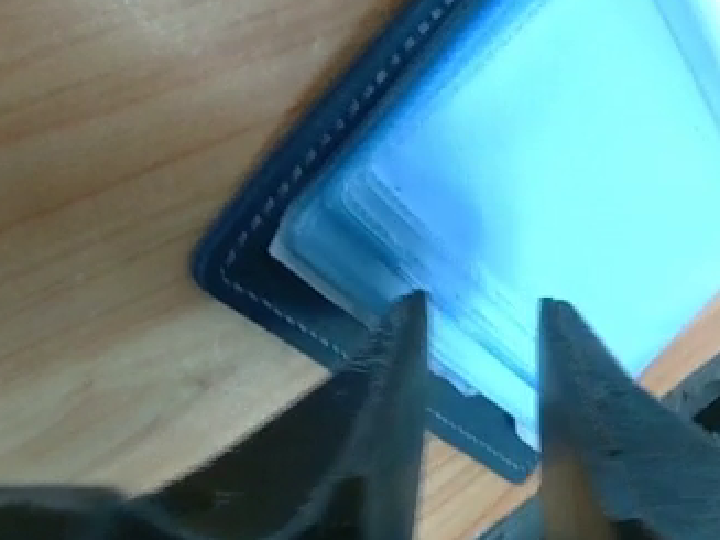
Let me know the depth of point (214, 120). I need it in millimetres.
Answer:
128
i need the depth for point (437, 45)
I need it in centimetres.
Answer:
13.2
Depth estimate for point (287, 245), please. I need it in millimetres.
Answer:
135
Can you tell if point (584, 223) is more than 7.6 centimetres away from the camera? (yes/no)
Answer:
yes
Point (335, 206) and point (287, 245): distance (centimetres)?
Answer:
0.9
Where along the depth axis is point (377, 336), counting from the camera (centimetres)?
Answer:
12.6
